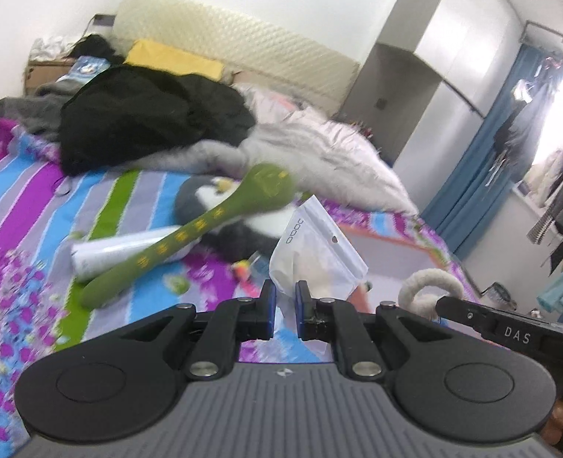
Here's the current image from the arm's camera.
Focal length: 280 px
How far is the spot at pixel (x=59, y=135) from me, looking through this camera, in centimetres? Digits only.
49.3
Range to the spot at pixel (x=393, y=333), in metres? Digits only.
0.076
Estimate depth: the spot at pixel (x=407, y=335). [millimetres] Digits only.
73
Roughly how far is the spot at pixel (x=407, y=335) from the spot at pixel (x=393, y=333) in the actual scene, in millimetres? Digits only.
5
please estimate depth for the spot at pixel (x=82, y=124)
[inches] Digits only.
18.9
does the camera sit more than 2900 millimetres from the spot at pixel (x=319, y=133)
No.
